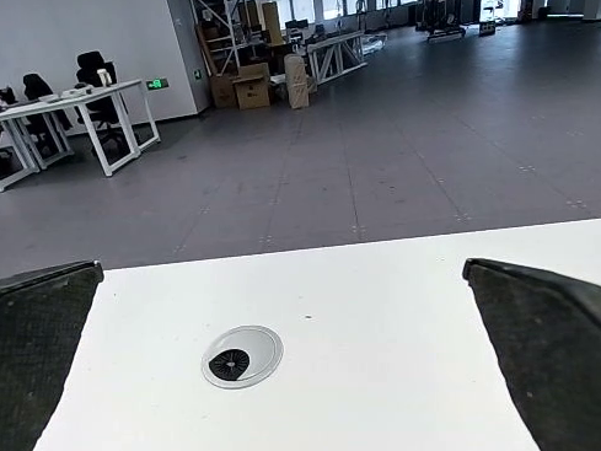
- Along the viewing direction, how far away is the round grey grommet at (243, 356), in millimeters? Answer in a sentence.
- Measured from the camera, the round grey grommet at (243, 356) is 277 mm away.
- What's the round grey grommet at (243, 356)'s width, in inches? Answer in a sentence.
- Width-wise, the round grey grommet at (243, 356) comes in at 2.4 in.
